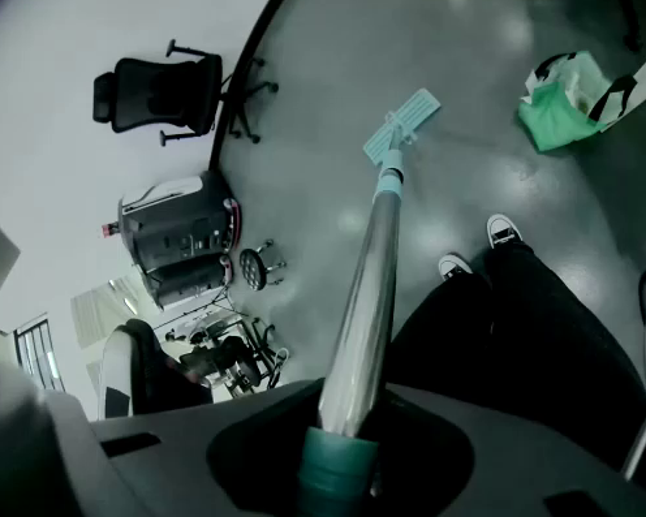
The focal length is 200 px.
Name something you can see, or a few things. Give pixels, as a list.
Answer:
- silver handle [366,300]

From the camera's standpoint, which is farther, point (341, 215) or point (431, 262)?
point (341, 215)

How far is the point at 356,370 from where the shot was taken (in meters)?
0.08

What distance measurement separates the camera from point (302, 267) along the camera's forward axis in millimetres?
1369

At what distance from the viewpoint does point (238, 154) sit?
1.62 m

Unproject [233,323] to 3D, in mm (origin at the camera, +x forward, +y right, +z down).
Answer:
(2813, -1385, 968)

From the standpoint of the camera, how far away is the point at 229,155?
1743 mm

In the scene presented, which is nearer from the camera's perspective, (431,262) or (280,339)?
(431,262)

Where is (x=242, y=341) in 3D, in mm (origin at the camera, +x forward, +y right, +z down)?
(2048, -924, 921)

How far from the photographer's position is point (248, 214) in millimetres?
1742

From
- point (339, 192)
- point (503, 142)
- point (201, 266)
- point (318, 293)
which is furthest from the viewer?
point (201, 266)

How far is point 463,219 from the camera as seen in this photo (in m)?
0.61

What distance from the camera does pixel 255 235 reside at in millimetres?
1732

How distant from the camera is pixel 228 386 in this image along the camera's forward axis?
6.643 feet

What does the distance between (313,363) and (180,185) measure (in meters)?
2.08

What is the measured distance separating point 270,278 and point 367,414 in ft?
5.64

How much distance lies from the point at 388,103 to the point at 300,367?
7.339 feet

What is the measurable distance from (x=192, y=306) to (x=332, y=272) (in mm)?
2161
